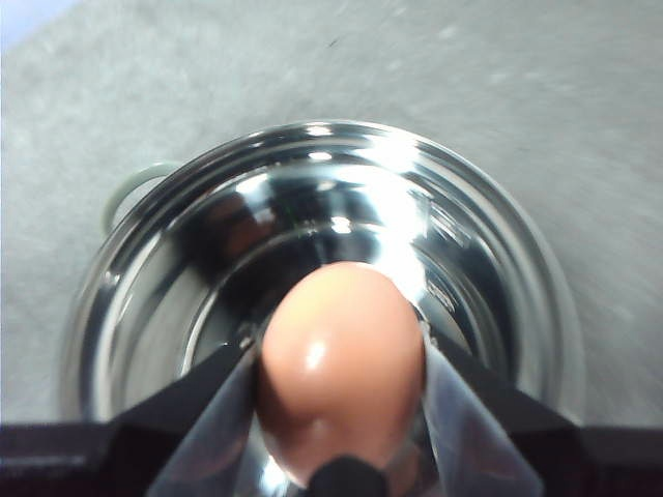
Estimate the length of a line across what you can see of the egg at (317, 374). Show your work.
Actual size ≈ 4.0 cm
Endpoints: (258, 374), (423, 374)
Size in pixels = 423 - 258 = 165 px
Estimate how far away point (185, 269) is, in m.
0.279
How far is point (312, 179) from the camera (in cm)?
26.0
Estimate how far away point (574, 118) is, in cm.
40.6
